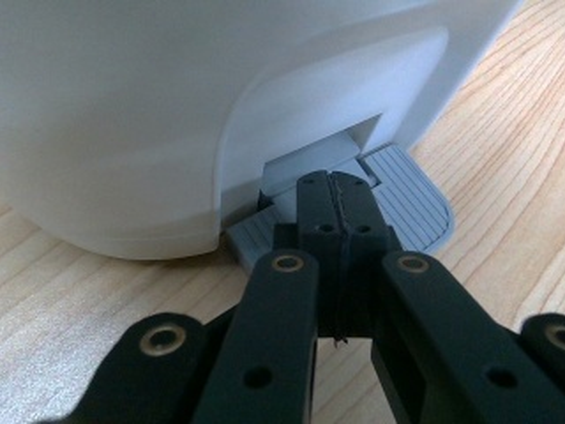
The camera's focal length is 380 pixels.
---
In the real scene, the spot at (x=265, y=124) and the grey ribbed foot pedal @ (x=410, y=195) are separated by 62 mm, point to point.
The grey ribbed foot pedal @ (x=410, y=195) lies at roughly 120 mm from the camera.
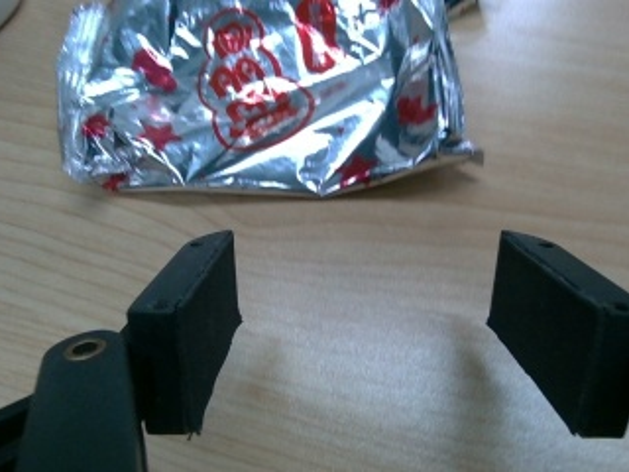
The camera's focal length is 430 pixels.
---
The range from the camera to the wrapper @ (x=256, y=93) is 168 mm.
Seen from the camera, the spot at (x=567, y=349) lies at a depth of 70 mm.
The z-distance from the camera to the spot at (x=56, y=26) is 222 mm.
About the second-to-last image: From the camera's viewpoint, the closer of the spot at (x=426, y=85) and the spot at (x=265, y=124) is the spot at (x=265, y=124).
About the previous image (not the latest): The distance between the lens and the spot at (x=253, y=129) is 79 mm.
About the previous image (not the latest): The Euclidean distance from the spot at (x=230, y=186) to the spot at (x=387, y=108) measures 51 mm.
